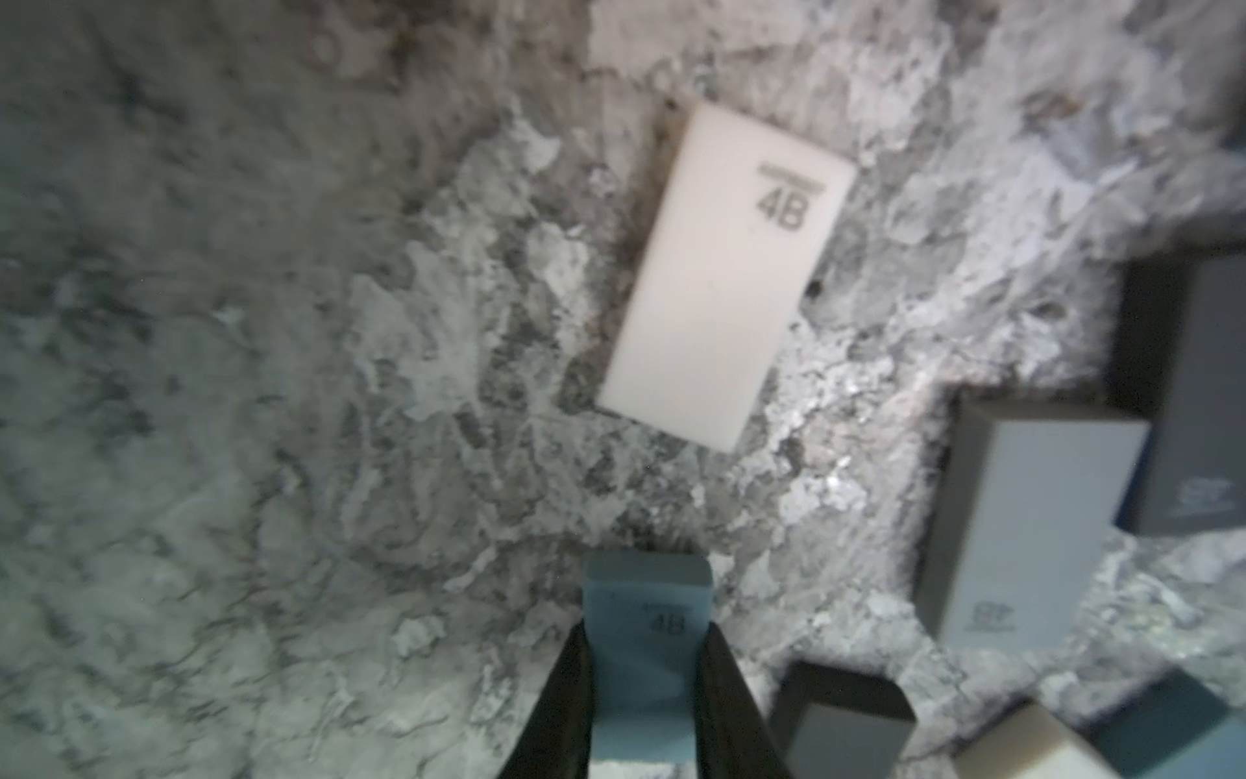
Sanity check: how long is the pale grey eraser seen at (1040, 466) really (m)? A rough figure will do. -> 0.04 m
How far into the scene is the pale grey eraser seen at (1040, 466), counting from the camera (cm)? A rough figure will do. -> 7 cm
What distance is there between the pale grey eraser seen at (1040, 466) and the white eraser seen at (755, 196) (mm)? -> 63 mm
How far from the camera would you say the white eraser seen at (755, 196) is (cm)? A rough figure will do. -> 6 cm
